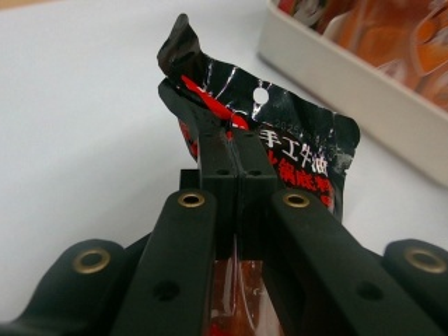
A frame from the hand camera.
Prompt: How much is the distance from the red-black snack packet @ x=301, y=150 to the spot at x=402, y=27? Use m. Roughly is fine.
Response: 0.16 metres

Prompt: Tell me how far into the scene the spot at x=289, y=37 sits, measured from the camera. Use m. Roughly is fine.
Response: 0.26 metres

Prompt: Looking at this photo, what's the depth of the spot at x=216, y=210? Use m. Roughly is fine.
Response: 0.07 metres

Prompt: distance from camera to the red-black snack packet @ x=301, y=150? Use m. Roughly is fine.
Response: 0.13 metres

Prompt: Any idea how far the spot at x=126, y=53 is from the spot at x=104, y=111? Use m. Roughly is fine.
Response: 0.07 metres

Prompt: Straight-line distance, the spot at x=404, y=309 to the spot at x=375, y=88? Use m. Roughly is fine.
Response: 0.22 metres

